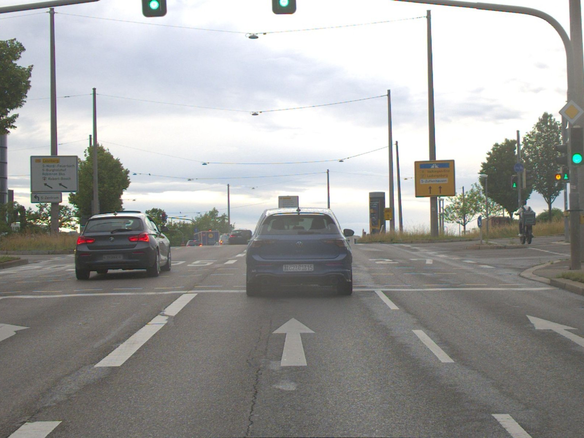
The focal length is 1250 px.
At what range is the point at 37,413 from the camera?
9.26 m

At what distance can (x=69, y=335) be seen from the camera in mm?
15104

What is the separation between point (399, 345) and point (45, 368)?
3771mm

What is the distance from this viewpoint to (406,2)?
2728 cm

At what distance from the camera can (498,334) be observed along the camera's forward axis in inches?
570

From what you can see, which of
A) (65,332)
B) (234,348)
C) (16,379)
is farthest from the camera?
(65,332)

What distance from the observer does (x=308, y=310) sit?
59.8 feet

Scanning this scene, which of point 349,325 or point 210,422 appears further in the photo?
point 349,325

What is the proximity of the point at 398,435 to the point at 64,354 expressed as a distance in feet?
18.9

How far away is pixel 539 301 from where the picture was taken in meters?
19.4

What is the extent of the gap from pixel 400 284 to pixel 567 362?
1199 cm

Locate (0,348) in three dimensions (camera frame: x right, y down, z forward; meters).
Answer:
(-3.21, 1.42, 13.82)

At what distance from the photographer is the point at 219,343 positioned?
13869mm

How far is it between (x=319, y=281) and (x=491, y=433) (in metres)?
11.1

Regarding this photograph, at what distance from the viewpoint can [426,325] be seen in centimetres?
1557

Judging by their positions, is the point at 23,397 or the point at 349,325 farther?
the point at 349,325

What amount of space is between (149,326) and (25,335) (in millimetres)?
1570

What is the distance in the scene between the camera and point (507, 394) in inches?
391

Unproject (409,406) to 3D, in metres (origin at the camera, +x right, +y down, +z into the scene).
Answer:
(0.89, 1.40, 9.43)

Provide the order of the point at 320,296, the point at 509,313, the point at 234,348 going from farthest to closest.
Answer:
the point at 320,296 → the point at 509,313 → the point at 234,348

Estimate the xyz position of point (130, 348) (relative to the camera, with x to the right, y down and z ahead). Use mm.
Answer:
(-1729, 1375, 13452)

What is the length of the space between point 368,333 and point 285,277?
458 cm

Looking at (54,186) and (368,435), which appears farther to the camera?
(54,186)
